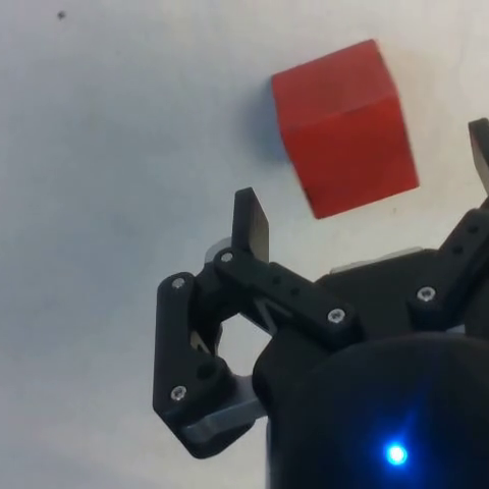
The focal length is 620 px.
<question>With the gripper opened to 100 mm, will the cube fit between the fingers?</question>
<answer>yes</answer>
